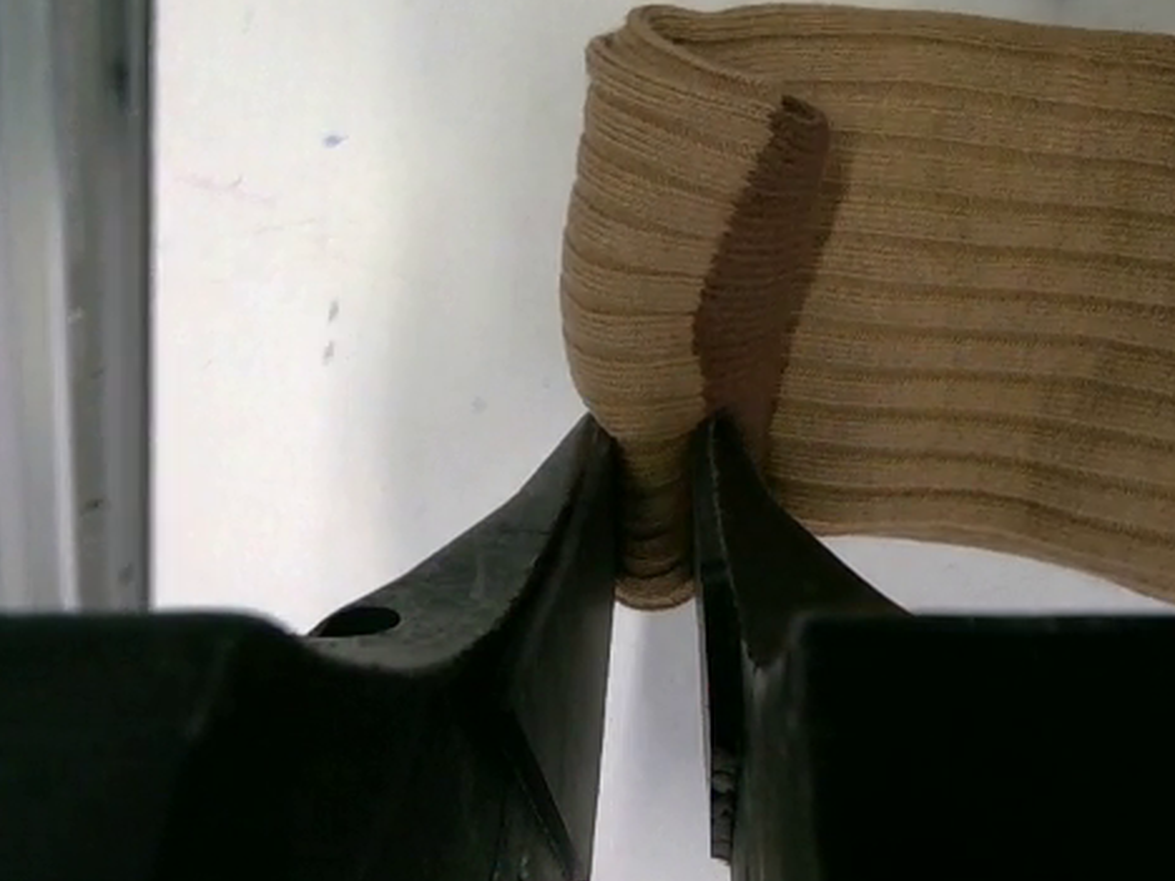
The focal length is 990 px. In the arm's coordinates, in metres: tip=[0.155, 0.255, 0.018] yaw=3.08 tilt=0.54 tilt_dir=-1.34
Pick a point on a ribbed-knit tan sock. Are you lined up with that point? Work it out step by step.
Ribbed-knit tan sock: at (1098, 302)
Spot straight below the gripper: (655, 433)
Error right in the image ≈ 0.061 m
Error up in the image ≈ 0.024 m
Image right, in the arm's axes = (cos(yaw), sin(yaw)) = (cos(3.08), sin(3.08)) = (-0.998, 0.062)
Image up, in the arm's axes = (-sin(yaw), cos(yaw)) = (-0.062, -0.998)
Move = error right × image right + error up × image up = 0.061 × (-0.998, 0.062) + 0.024 × (-0.062, -0.998) = (-0.062, -0.020) m
New position = tip + move = (0.155, 0.255) + (-0.062, -0.020) = (0.093, 0.235) m
Distance to move = √((-0.062)² + (-0.020)²) = 0.065 m
Lined up (within 0.02 m)? 0.065 ≥ 0.02, so no
